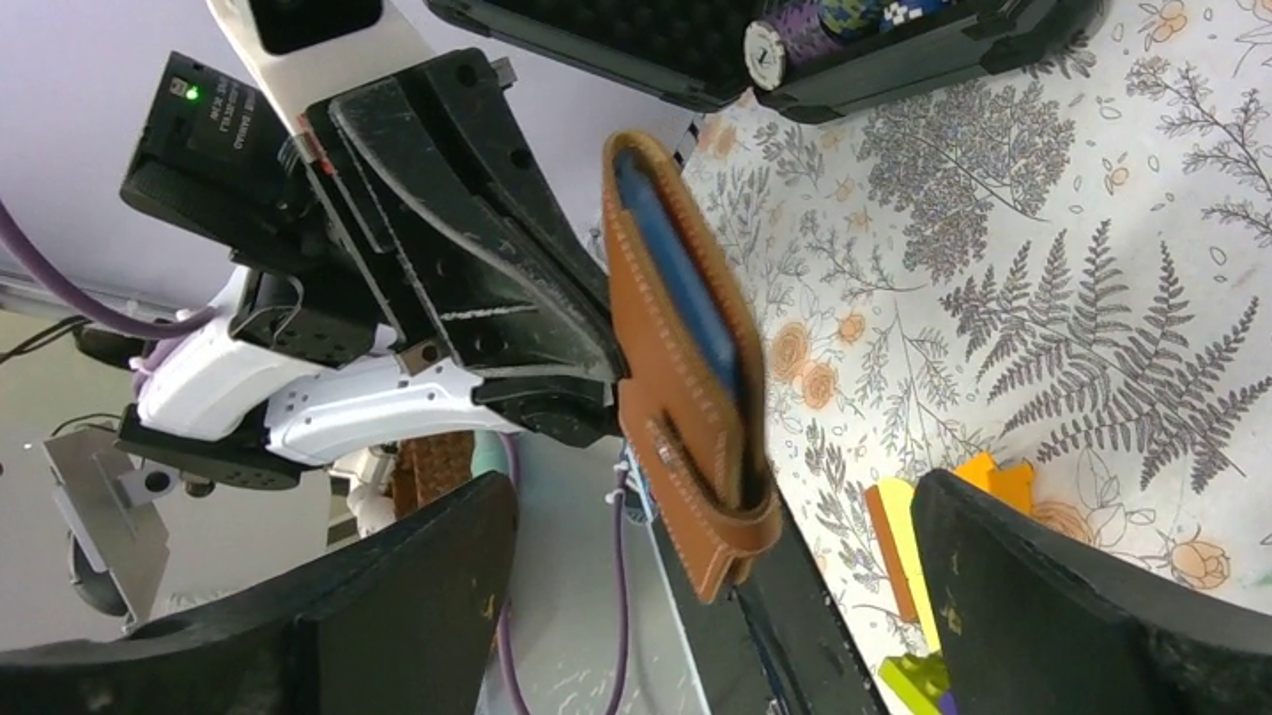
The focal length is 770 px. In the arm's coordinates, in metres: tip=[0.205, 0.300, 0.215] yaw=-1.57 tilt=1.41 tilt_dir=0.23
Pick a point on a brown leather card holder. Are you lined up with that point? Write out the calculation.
Brown leather card holder: at (692, 430)
Where the gripper would land if lowered straight down: (1220, 583)
Error right in the image ≈ -0.016 m
Error up in the image ≈ 0.017 m
Image right, in the arm's axes = (cos(yaw), sin(yaw)) = (cos(-1.57), sin(-1.57)) = (0.001, -1.000)
Image up, in the arm's axes = (-sin(yaw), cos(yaw)) = (1.000, 0.001)
Move = error right · image right + error up · image up = -0.016 · (0.001, -1.000) + 0.017 · (1.000, 0.001) = (0.017, 0.016) m
Target = tip + move = (0.205, 0.300) + (0.017, 0.016) = (0.222, 0.316) m
Length of the move = √(0.017² + 0.016²) = 0.023 m
Lined up (within 0.02 m)? 0.023 ≥ 0.02, so no
